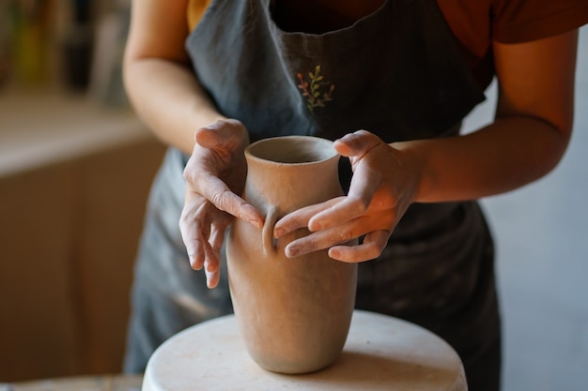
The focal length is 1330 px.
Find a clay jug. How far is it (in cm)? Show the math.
Location: (283, 284)
Edges: (285, 138), (294, 372)
Apparent span = √((294 - 285)² + (372 - 138)²) = 234 px
Real span ≈ 24.5 cm
Distance from the camera = focal length × real span / apparent span = 1330 × 24.5 / 234 = 139.3 cm
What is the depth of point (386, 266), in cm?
165.9
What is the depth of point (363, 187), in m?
1.291
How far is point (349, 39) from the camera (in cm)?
145.9
